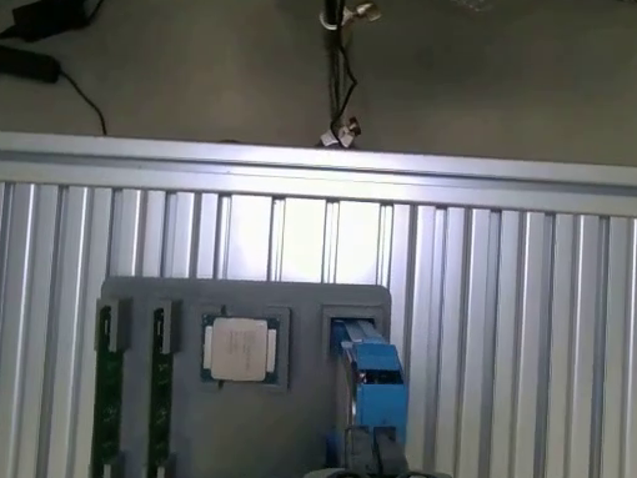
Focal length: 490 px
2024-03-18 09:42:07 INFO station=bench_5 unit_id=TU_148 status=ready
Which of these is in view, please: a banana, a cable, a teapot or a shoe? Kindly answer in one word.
Cable
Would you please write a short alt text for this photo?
A grey board holding a processor chip and two green memory sticks rests on a ribbed metal surface, with a blue gripper reaching over it.
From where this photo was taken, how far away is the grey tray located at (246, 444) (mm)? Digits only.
341
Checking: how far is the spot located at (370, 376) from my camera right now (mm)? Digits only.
196
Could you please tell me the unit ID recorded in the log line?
The unit ID recorded in the log line is TU_148.
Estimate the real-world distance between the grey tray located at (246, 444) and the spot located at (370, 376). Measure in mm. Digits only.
185
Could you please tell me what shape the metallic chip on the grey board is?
The metallic chip is roughly square.
